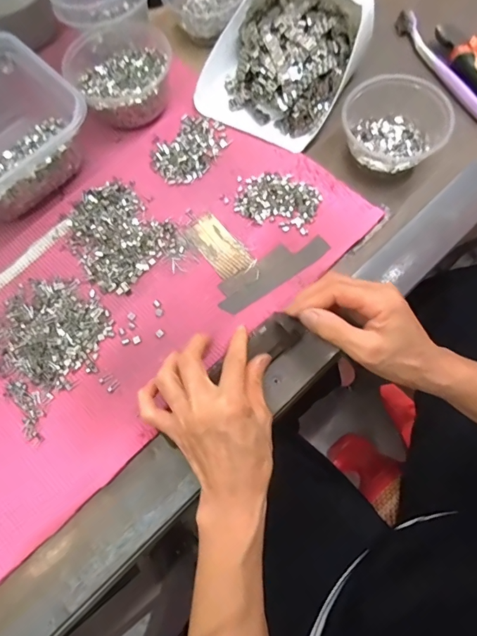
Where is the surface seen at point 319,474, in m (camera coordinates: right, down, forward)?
(0.108, 0.207, 0.543)

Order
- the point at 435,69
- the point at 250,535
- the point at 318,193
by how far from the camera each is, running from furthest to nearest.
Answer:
the point at 435,69 → the point at 318,193 → the point at 250,535

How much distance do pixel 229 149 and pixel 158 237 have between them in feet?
0.433

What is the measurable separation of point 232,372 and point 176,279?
5.03 inches

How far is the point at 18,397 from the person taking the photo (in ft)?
1.242

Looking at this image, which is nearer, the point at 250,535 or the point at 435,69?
the point at 250,535

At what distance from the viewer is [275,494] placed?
1.726 ft

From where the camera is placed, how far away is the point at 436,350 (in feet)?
1.096

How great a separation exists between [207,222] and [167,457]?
23.5 centimetres

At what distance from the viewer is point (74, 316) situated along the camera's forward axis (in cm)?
39.9

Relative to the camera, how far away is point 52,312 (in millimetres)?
402

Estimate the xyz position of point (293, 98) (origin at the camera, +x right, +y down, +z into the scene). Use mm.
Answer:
(59, -238, 447)

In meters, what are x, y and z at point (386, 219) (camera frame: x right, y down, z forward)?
(0.154, -0.103, 0.427)

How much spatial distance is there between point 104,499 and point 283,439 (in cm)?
26.2

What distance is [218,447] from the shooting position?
309mm

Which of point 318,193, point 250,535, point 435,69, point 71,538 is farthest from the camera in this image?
point 435,69

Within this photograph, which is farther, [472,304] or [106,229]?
[472,304]

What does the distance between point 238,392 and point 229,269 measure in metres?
0.143

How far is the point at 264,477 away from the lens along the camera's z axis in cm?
31.2

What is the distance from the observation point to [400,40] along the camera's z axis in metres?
0.513

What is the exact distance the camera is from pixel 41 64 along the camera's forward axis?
40.5 centimetres

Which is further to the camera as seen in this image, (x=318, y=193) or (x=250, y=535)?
(x=318, y=193)

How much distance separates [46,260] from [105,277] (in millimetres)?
70
